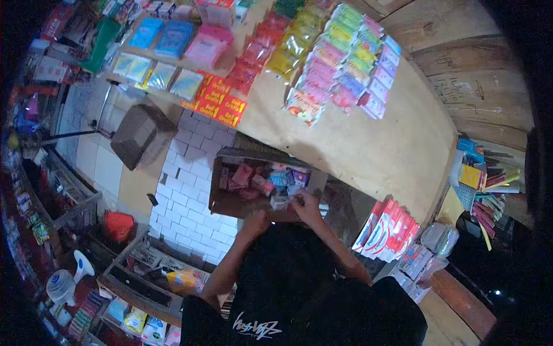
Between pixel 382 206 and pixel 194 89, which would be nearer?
pixel 194 89

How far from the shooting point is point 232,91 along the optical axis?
0.433 metres

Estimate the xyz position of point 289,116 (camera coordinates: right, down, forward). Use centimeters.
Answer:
(5.6, -15.7, 47.4)

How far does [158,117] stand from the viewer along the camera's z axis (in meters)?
1.080

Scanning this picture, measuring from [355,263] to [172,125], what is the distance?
1.364 meters

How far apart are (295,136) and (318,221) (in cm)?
25.3

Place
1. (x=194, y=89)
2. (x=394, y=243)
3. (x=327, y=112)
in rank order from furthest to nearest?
(x=394, y=243), (x=327, y=112), (x=194, y=89)

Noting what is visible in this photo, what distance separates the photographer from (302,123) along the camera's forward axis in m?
0.482

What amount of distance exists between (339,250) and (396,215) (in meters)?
0.360

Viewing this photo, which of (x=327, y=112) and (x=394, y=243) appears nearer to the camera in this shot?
(x=327, y=112)

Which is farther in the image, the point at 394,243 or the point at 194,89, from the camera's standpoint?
the point at 394,243

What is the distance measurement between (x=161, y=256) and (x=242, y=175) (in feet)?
3.550

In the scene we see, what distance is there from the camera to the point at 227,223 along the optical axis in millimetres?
1404

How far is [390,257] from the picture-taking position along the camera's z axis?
1.899ft

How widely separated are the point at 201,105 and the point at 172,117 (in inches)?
36.01

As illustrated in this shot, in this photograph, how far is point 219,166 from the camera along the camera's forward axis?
745 millimetres

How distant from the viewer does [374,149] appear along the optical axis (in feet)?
1.746

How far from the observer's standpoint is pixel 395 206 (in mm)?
562

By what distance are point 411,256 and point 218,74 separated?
1.230 metres

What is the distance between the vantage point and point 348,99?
445mm

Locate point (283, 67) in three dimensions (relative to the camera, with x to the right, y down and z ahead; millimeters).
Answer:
(38, -277, 407)

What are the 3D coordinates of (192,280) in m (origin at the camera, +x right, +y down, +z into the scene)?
(-0.557, 0.773, 1.011)

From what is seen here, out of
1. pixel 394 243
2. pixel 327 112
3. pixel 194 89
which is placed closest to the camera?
pixel 194 89
